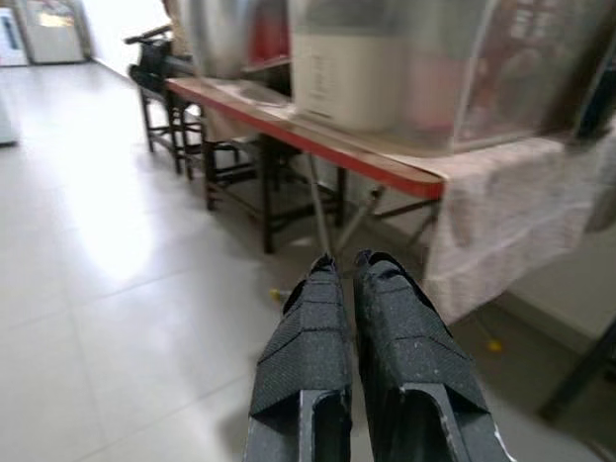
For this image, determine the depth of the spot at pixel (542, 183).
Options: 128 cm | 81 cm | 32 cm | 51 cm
51 cm
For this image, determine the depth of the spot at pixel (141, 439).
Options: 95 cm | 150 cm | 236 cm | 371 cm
95 cm
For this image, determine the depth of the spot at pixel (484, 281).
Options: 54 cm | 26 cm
54 cm
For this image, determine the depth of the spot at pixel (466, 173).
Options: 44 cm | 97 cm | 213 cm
44 cm
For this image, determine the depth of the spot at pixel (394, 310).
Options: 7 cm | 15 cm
7 cm
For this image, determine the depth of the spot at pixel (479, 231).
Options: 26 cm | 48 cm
48 cm
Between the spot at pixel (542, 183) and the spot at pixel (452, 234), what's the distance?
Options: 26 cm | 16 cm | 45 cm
16 cm
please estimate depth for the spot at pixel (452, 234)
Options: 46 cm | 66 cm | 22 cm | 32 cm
46 cm
